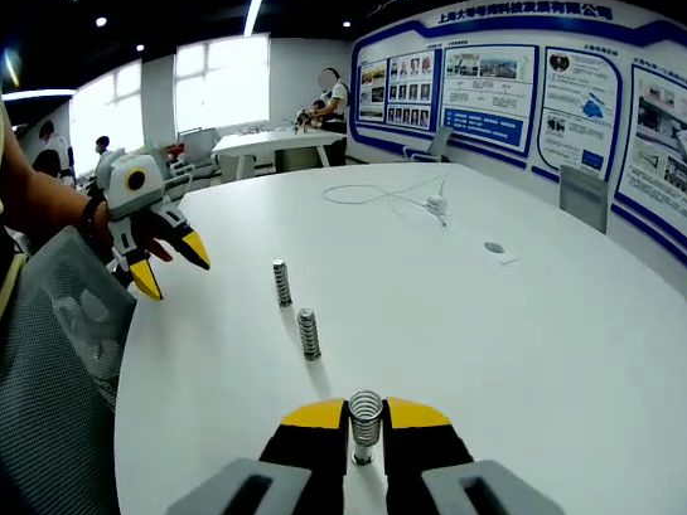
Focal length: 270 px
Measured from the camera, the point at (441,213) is 0.54 meters away.
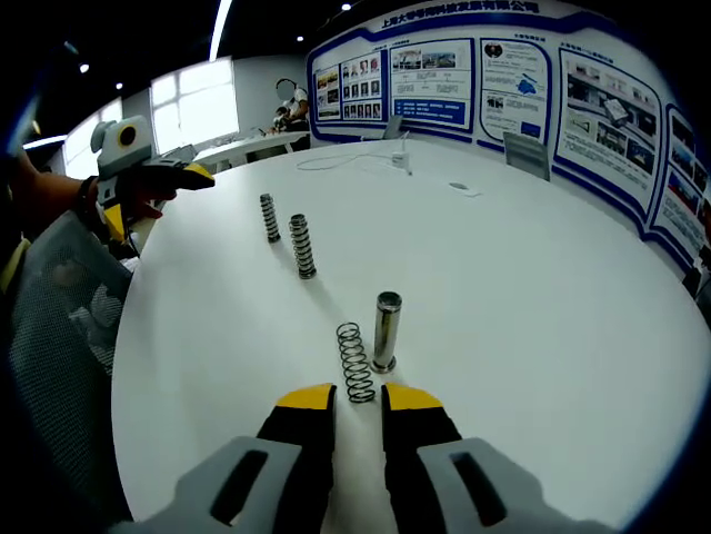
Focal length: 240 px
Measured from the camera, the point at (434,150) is 0.83 meters away.
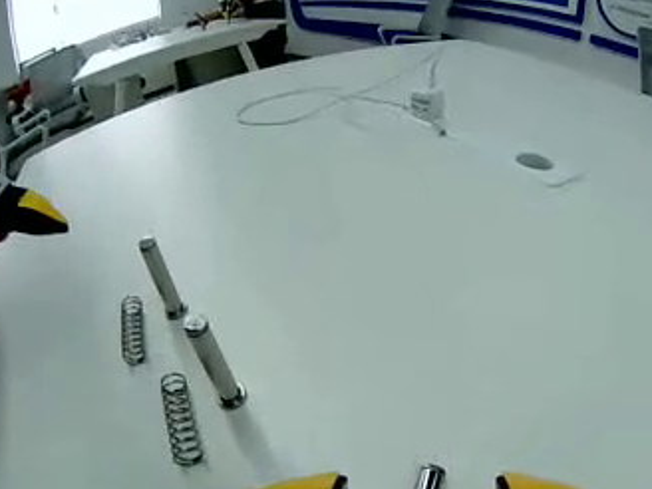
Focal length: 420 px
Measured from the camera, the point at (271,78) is 0.80 meters away.
